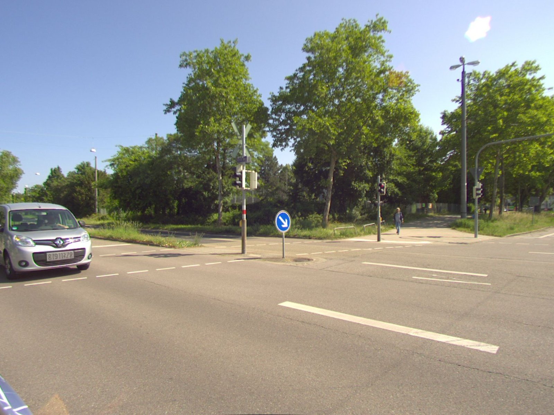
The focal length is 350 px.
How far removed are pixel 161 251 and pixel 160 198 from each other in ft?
82.6

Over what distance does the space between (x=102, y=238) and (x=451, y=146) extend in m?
27.3

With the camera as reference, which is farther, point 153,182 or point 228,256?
point 153,182

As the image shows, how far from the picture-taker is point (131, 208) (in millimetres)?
35297

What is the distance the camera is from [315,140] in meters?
25.1

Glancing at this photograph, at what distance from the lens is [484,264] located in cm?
927

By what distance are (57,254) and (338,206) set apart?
26205 millimetres

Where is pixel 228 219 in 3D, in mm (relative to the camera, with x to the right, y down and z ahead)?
(-4432, 1060, 31421)

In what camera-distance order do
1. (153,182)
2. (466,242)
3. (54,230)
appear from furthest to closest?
(153,182) → (466,242) → (54,230)

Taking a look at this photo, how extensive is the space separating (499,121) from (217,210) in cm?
2474

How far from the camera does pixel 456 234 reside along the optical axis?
21.0 meters

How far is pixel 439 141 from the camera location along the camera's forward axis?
32.6 m

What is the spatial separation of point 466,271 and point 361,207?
2604 centimetres

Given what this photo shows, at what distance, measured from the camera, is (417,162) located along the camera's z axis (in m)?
40.3

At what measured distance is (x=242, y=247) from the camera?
14.5 meters

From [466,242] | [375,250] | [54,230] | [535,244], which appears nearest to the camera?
[54,230]

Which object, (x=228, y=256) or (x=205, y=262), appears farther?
(x=228, y=256)

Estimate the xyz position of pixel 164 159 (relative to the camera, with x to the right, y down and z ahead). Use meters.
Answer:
(-10.46, -4.30, 31.63)

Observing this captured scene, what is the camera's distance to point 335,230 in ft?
68.8

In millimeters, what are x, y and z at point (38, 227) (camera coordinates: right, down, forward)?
(-6938, 560, 9820)

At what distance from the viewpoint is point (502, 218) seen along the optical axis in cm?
3211

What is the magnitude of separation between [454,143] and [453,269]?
24.4 meters

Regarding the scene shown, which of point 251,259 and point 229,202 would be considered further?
point 229,202
